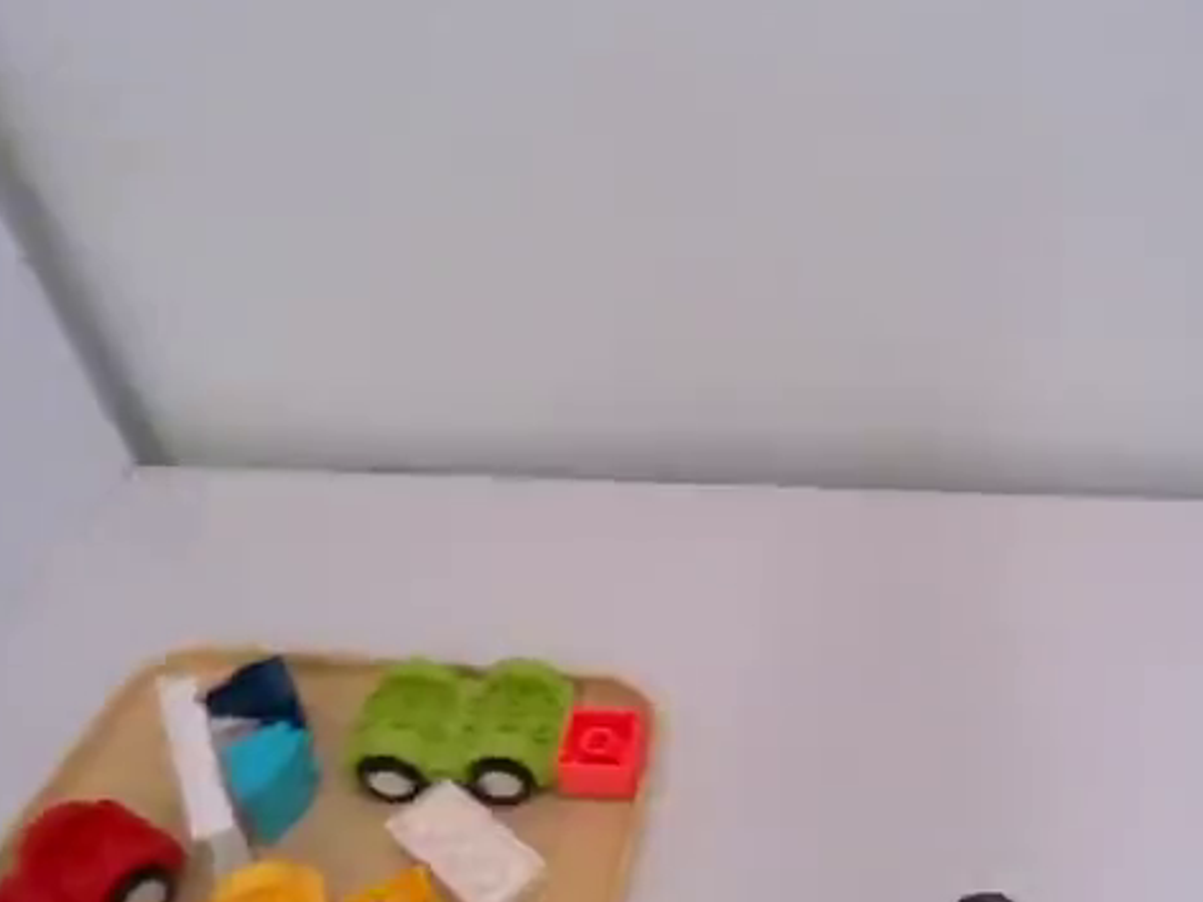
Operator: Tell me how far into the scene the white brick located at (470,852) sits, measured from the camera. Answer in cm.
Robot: 38.8 centimeters
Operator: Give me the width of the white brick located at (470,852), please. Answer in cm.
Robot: 3.2 centimeters
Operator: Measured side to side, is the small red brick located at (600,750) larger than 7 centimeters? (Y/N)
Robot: N
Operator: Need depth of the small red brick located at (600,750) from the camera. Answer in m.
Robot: 0.420 meters
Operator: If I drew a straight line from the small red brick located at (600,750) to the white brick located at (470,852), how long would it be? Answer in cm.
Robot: 6.8 centimeters
